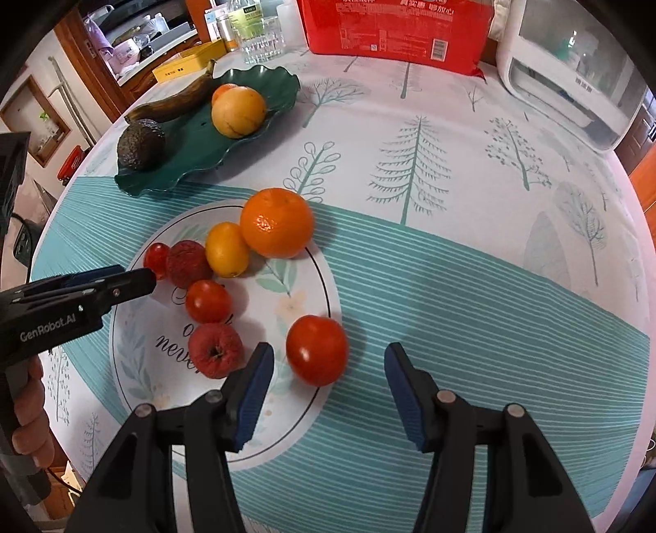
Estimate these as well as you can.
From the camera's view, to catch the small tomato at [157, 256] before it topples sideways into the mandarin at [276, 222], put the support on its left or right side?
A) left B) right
B
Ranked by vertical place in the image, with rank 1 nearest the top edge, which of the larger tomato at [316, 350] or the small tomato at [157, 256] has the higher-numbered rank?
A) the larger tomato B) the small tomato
A
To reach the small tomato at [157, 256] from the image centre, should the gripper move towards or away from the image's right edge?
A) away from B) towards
A
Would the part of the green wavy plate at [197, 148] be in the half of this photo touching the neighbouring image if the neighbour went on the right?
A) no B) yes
A
